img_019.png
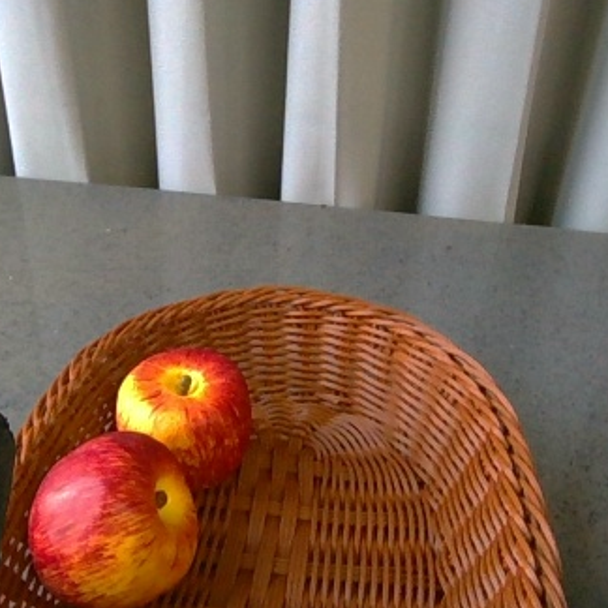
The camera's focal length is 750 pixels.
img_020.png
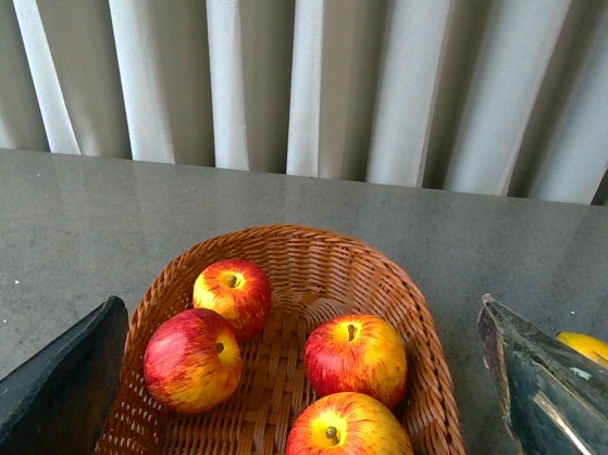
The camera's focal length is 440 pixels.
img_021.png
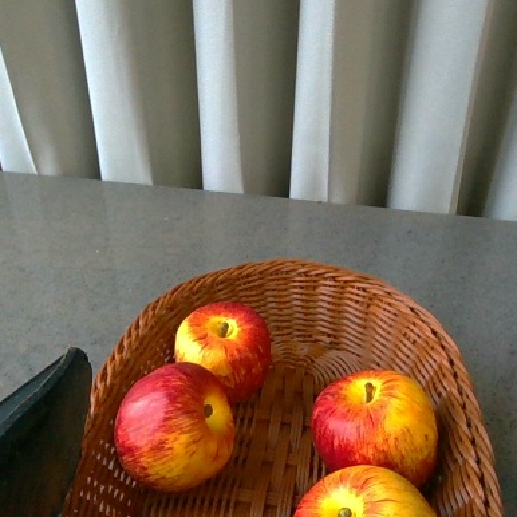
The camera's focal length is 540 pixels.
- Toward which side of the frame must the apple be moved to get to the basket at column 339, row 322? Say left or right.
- Right.
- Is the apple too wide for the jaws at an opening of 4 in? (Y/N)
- N.
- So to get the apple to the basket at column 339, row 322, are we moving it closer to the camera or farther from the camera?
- Farther.
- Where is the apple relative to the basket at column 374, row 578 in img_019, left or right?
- Left.
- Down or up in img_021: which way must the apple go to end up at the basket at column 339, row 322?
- Up.
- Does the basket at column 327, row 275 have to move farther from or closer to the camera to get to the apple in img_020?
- Closer.
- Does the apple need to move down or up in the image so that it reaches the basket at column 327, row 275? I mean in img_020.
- Up.
